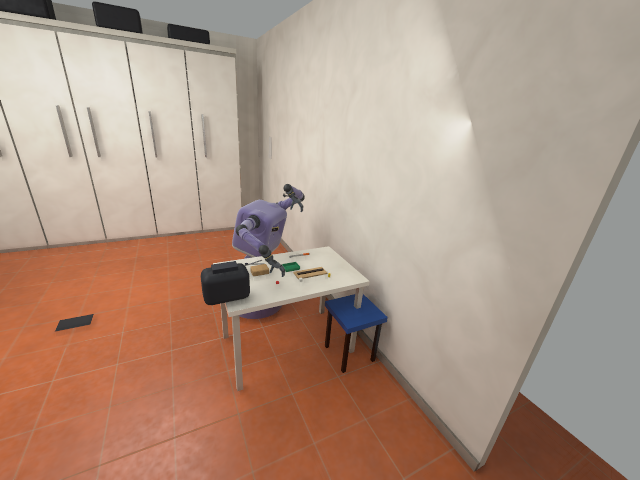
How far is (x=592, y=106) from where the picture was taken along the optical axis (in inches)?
43.47

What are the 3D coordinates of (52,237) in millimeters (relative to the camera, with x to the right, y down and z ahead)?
(-3675, -34, 3979)

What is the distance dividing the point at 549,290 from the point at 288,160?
3355mm

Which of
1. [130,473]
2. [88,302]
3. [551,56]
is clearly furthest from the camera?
[88,302]

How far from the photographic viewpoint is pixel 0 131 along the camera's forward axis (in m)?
3.374

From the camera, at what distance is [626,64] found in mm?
1011

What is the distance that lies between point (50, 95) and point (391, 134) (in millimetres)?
4067

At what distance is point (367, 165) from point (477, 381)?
1703 millimetres

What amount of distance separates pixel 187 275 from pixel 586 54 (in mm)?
3857

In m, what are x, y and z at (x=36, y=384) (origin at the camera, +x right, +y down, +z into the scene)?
(-2.085, 1.063, 2.130)

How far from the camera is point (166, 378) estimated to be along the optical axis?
224.9 centimetres

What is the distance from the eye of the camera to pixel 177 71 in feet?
12.750

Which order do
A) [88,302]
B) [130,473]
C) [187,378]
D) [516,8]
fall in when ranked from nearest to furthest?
[516,8]
[130,473]
[187,378]
[88,302]

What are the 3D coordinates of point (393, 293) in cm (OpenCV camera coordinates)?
(58.6, 42.7, 231.0)

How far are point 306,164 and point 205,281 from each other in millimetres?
2131

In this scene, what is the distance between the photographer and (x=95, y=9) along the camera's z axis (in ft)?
11.170

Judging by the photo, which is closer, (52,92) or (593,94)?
(593,94)

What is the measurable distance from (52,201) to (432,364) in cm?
488.4

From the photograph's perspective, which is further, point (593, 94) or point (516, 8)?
point (516, 8)

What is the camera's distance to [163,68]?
12.498 feet

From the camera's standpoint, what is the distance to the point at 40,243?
3.945m

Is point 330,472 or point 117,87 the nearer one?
point 330,472

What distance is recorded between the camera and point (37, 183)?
3694mm
